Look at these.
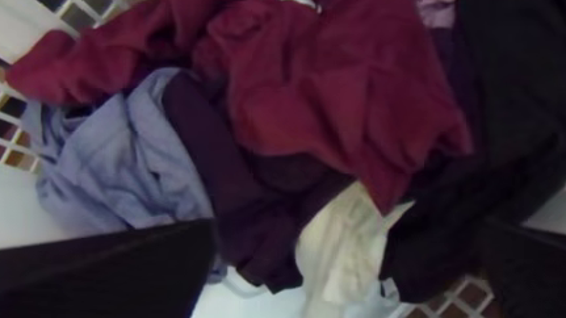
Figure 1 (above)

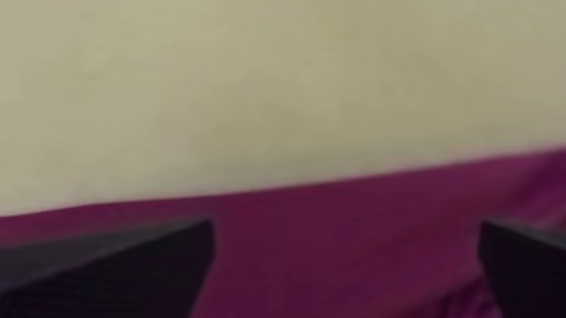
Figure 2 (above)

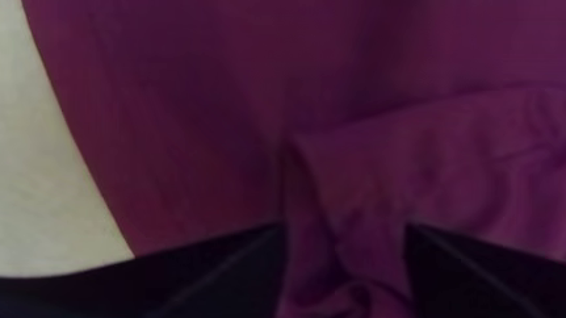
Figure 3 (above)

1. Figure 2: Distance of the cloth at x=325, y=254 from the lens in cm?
25.2 cm
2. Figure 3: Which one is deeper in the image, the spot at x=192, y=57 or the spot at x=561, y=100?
The spot at x=561, y=100
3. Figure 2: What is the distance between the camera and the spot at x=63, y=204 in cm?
24.0 cm
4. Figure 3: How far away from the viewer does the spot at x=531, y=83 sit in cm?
13.0 cm
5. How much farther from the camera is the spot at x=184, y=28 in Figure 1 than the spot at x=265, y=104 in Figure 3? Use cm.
17.6 cm
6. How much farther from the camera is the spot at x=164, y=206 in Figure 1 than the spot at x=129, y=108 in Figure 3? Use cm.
18.7 cm
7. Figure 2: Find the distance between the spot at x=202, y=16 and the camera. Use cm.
28.9 cm
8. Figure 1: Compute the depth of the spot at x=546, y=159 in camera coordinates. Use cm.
23.2 cm
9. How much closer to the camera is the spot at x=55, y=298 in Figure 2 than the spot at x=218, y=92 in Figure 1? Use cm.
24.0 cm
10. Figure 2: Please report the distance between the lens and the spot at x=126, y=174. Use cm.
25.2 cm
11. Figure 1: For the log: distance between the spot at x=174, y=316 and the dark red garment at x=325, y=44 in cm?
21.3 cm
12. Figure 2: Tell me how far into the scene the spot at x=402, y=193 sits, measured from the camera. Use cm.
27.0 cm
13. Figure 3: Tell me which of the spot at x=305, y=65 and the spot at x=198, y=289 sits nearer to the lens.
The spot at x=198, y=289
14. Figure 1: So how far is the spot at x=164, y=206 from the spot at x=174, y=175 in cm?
2.8 cm
